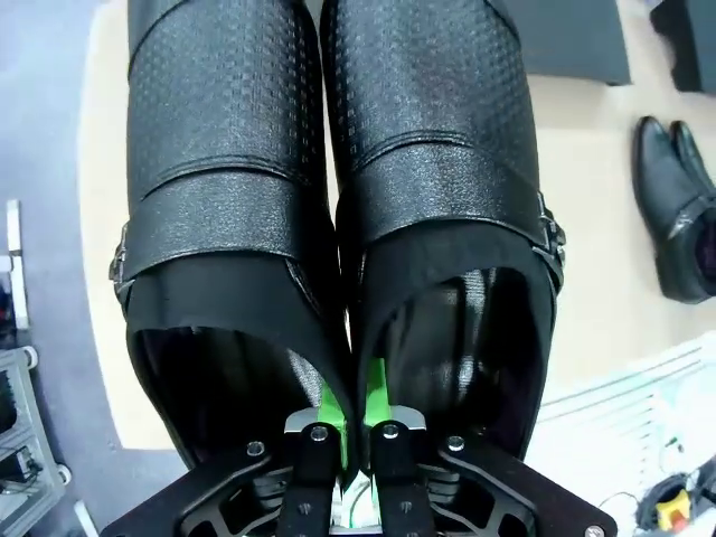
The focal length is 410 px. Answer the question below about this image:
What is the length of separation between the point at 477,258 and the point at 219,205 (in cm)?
6.8

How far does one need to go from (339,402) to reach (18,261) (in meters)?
1.72

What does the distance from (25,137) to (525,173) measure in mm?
1874

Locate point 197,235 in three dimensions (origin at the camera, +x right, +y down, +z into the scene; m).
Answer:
(-0.041, -0.010, 0.099)

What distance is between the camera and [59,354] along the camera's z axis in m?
1.24

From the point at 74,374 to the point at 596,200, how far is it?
1.67 m

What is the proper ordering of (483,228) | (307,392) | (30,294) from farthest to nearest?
1. (30,294)
2. (307,392)
3. (483,228)

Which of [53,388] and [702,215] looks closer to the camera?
[702,215]

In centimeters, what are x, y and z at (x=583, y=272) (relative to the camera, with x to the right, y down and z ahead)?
(28.7, -0.3, 46.2)

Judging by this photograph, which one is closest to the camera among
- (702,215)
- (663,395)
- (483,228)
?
(483,228)

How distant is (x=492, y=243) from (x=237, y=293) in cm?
6.6

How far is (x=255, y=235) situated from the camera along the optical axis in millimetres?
102

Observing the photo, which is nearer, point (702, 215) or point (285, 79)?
point (285, 79)

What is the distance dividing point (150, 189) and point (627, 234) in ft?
1.85

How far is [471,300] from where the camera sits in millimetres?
132

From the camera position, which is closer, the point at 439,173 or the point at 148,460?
the point at 439,173

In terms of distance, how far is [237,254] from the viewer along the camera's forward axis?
100 millimetres

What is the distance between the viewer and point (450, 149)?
10.6 centimetres

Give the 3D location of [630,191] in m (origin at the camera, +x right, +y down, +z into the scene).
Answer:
(0.382, -0.116, 0.470)

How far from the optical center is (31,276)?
1224 mm

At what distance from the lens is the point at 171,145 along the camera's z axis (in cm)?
10.9

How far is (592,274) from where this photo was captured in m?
0.46

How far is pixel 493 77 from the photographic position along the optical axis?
11.0 cm
